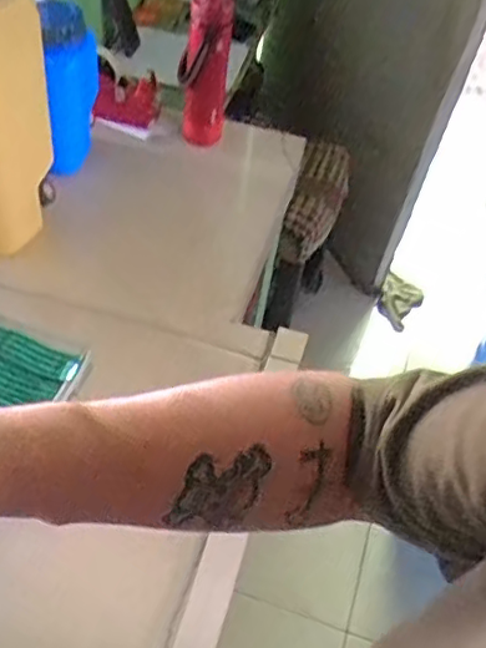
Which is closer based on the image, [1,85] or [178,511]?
[178,511]

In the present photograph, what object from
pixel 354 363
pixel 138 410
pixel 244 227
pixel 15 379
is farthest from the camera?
pixel 354 363

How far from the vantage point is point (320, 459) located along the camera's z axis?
0.353 metres

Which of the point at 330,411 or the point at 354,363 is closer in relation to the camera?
the point at 330,411

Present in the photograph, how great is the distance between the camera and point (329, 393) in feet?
1.191

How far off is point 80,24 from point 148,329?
46.6cm

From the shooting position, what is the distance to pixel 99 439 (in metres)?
0.301

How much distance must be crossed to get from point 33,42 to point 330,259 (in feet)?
3.795

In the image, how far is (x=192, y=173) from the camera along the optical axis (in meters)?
1.313

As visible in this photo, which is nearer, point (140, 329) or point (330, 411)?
point (330, 411)

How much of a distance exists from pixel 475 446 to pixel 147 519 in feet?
0.505

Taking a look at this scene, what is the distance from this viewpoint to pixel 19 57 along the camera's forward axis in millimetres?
956

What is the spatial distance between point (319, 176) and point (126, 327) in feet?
1.974

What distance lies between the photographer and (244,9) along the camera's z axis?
1.679 meters

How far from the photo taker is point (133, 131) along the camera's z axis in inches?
51.85

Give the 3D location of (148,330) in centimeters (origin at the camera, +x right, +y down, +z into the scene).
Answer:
(-14.8, 1.2, 109.6)

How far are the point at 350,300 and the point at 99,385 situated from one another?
1.137 metres

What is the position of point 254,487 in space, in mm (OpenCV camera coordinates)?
(6, 81, 343)

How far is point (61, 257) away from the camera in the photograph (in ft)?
3.615

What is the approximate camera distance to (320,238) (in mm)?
1663

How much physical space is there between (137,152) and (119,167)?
0.069 m

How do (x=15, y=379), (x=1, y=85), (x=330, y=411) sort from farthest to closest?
(x=1, y=85) → (x=15, y=379) → (x=330, y=411)

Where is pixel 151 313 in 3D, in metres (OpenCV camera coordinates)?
(-0.142, -0.015, 1.089)
